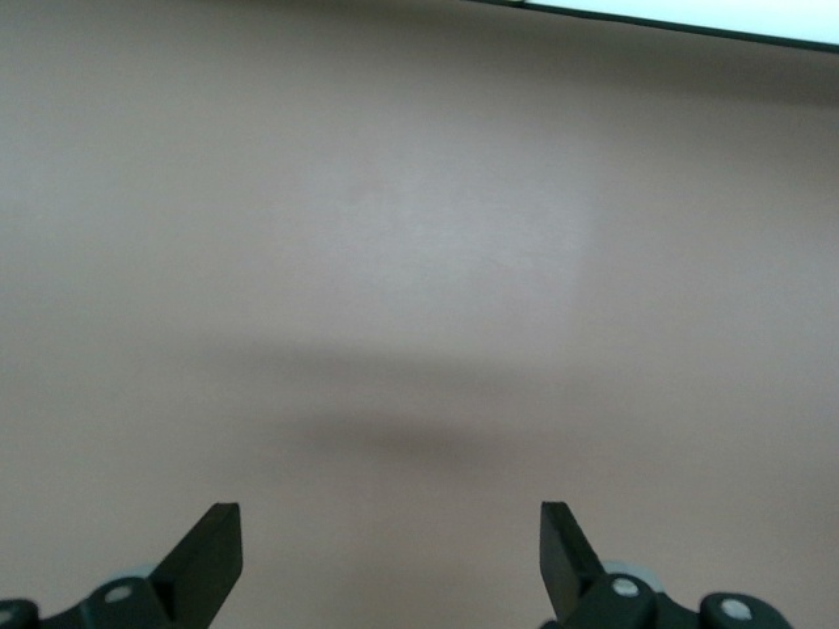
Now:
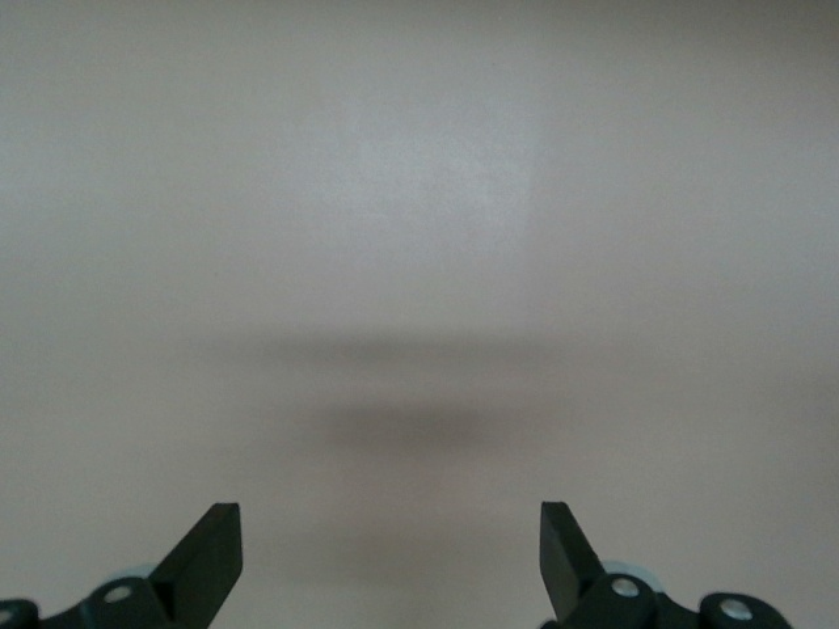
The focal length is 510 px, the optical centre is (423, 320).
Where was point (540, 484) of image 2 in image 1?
hidden
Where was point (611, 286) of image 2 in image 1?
[653, 395]
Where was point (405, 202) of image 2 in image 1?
[458, 291]
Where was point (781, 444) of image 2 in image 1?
[815, 574]
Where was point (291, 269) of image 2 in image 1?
[336, 344]
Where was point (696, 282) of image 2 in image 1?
[738, 399]
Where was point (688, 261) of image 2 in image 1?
[732, 378]
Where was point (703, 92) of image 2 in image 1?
[759, 216]
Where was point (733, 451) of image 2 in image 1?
[763, 575]
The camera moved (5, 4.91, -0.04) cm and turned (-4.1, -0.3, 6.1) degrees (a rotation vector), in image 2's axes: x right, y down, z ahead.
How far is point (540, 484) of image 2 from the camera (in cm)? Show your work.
Match in image 1: hidden, so can't triangulate
Depth ≈ 55.6 cm
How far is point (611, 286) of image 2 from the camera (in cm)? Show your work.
Match in image 1: (653, 395)
Lens distortion: small
Corrected for the turn = (653, 395) rotated by (4.1, 0.3, -6.1) degrees = (659, 333)
Parallax in x = 659 − 611 = 48 px
Pixels from centre = 659 − 423 = 236 px
Depth = (focal length × move right − pixels from centre × move ahead) / parallax = (510 × 5 − 236 × (-0.04)) / 48 = (2550 − (-9.44)) / 48 = 2559.44 / 48 = 53.3 cm
